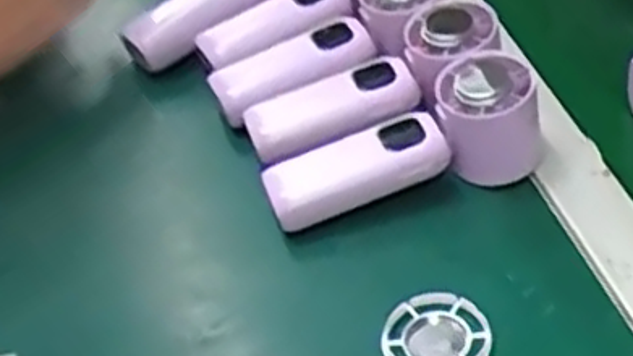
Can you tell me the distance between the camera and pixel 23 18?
65.3 centimetres

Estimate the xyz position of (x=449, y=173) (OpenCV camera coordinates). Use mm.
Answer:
(74, -2, 562)

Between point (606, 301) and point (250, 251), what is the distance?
0.193m

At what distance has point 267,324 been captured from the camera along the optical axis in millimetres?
512

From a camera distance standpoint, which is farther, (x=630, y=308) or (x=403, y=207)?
(x=403, y=207)

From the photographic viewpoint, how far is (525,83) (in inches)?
21.42

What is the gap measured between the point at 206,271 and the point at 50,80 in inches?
7.61

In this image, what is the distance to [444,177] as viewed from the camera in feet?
1.841

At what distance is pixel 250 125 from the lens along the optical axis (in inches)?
23.79

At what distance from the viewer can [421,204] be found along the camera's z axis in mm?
559

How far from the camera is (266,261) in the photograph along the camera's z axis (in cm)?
54.5

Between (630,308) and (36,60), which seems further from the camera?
(36,60)

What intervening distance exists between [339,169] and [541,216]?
113 mm

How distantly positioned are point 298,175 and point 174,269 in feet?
0.273

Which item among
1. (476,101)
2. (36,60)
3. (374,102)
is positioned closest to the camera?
(476,101)

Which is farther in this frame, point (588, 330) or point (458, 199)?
point (458, 199)

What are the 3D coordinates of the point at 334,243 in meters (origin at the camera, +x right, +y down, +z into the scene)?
(0.010, 0.036, 0.548)

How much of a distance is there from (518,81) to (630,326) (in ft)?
0.497

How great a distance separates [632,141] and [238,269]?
0.840 ft

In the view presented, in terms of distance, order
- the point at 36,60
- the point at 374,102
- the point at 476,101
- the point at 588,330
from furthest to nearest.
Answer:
the point at 36,60 > the point at 374,102 > the point at 476,101 > the point at 588,330

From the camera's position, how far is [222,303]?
529mm

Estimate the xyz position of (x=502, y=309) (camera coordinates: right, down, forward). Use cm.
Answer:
(9.3, 6.6, 49.5)

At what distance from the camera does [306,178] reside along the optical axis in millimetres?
550
